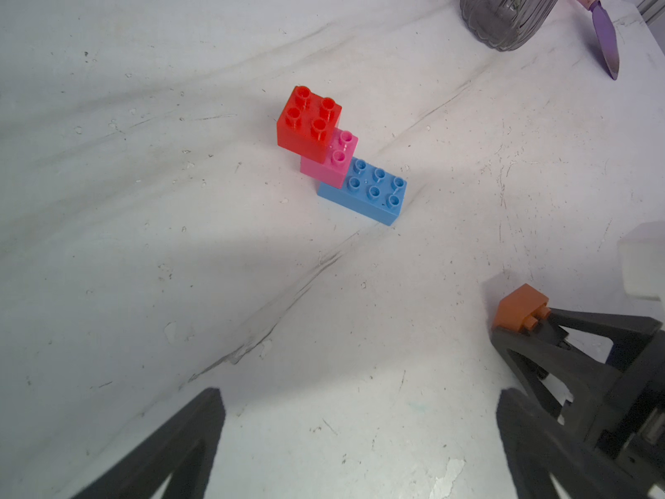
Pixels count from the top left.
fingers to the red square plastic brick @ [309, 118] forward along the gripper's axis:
124 millimeters.
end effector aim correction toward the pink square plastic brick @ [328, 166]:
23 millimeters to the left, 48 millimeters up.
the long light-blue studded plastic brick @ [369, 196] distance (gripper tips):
141 millimeters.
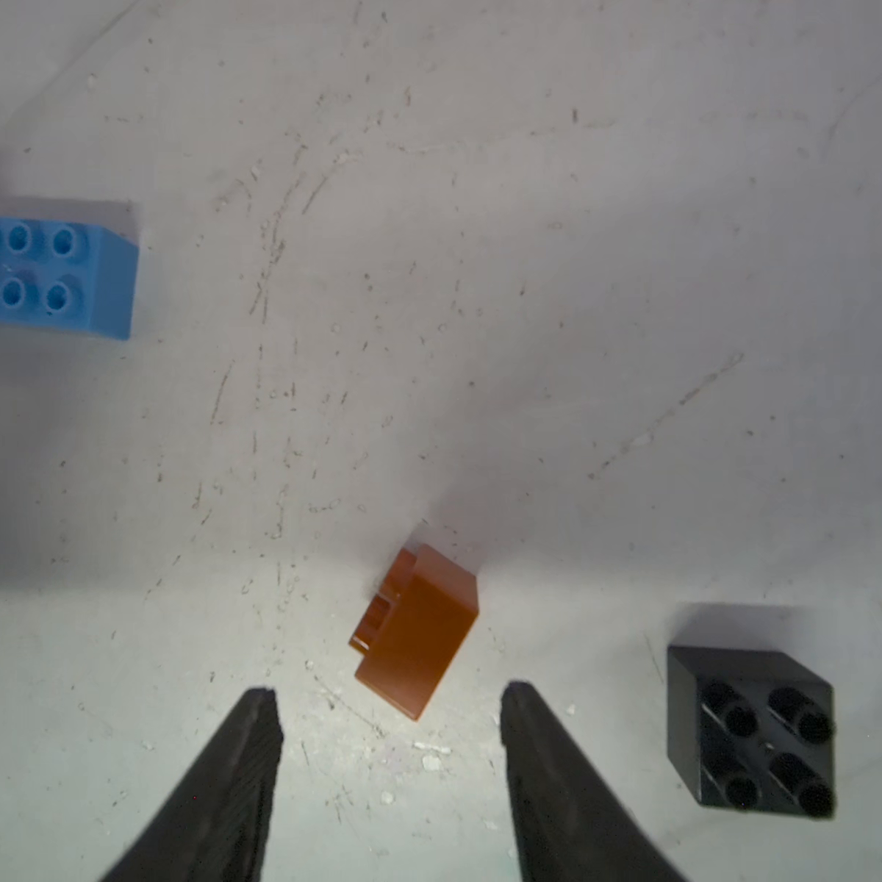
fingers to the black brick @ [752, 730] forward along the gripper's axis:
17 millimeters.
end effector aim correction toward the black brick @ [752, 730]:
90 millimeters to the right, 29 millimeters down.
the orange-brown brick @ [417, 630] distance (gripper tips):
32 millimeters.
